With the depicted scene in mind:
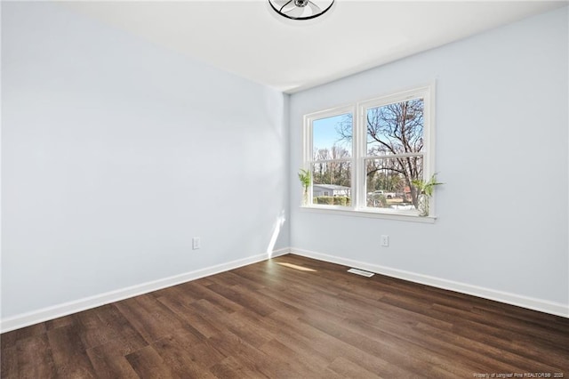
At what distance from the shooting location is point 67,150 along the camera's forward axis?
2268 mm

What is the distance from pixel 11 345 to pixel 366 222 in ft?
11.0

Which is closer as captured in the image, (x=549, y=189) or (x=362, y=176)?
(x=549, y=189)

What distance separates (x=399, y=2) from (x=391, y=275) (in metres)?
2.72

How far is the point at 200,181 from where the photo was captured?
3174 millimetres

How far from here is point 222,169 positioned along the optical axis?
340 cm

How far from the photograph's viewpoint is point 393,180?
10.7 ft

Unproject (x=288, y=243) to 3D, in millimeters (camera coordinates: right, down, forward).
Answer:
(64, 858, 4320)

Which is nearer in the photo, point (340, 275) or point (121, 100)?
point (121, 100)

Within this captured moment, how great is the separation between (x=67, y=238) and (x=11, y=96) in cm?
116

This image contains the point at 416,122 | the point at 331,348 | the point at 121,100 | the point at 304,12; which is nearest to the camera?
the point at 331,348

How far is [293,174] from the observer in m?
4.29

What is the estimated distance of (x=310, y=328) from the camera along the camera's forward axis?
2.06 metres

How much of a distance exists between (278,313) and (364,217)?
1.70 m

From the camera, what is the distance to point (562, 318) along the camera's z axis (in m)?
2.18

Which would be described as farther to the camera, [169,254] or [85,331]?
[169,254]

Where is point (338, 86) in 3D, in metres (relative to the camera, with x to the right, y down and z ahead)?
(0.73, -1.40, 3.68)

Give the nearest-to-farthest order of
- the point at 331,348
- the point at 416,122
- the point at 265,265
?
the point at 331,348
the point at 416,122
the point at 265,265

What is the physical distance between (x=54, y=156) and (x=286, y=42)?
2.31 meters

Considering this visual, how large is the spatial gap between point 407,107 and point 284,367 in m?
2.90

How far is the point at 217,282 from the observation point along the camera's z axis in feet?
9.94

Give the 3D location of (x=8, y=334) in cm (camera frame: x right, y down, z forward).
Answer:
(-202, 106, 198)

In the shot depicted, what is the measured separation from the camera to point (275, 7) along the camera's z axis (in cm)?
211
